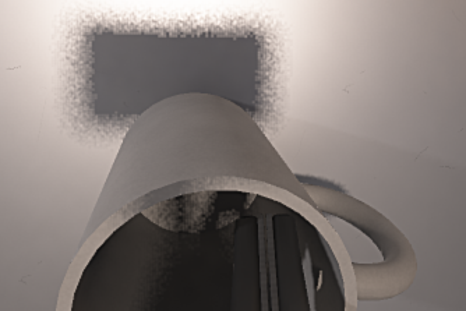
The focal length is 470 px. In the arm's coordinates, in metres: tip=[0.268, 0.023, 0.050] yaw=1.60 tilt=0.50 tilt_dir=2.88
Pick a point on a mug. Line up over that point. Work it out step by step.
Mug: pixel (180, 271)
Where the gripper would land: (229, 140)
Error right in the image ~ -0.025 m
Error up in the image ~ -0.041 m
Image right, in the arm's axes = (cos(yaw), sin(yaw)) = (cos(1.60), sin(1.60)) = (-0.029, 1.000)
Image up, in the arm's axes = (-sin(yaw), cos(yaw)) = (-1.000, -0.029)
Move = error right * image right + error up * image up = -0.025 * (-0.029, 1.000) + (-0.041) * (-1.000, -0.029) = (0.042, -0.024) m
New position = tip + move = (0.268, 0.023) + (0.042, -0.024) = (0.310, -0.001) m
Length of the move = sqrt(0.042**2 + (-0.024)**2) = 0.048 m
Lined up before moving (within 0.02 m)? 0.048 >= 0.02, so no
